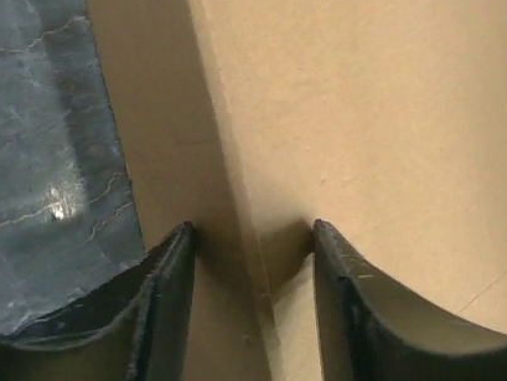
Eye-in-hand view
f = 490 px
In the photo, the cardboard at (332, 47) is found to the right of the gripper.
The approach-axis offset between the TCP and the cardboard is 4.8 centimeters.
